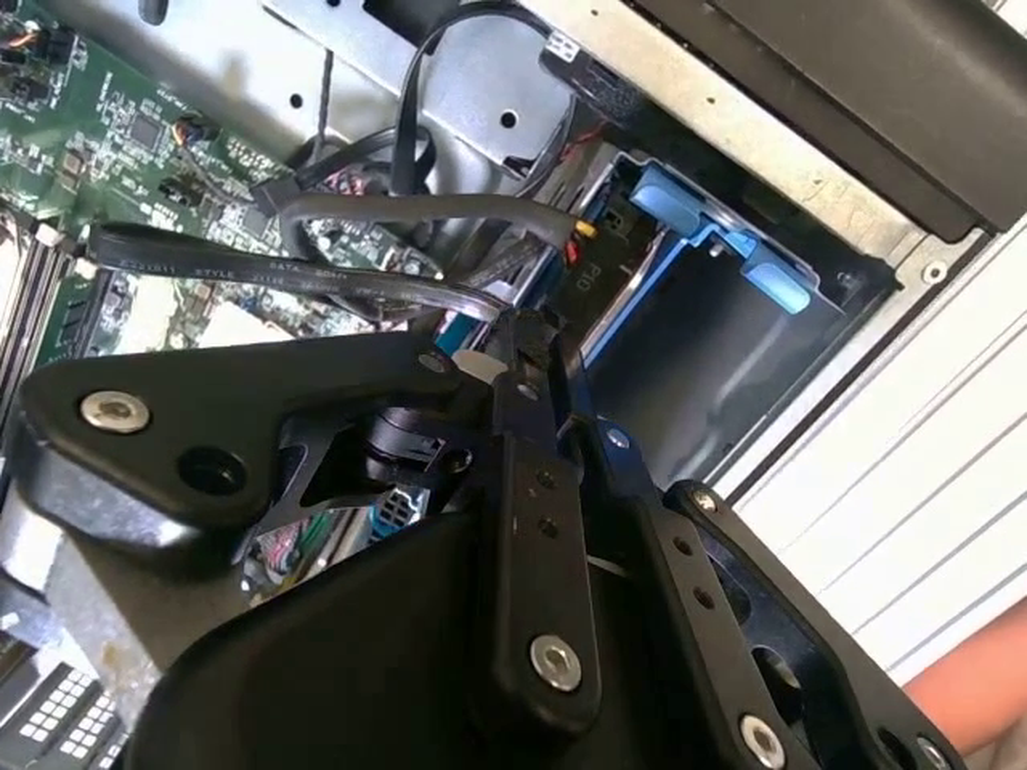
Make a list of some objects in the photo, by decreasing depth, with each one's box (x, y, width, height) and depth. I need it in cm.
1. green circuit board: [0, 0, 430, 364], 28.1 cm
2. black plastic panel: [589, 252, 298, 236], 21.4 cm
3. black plastic panel: [632, 0, 395, 242], 12.2 cm

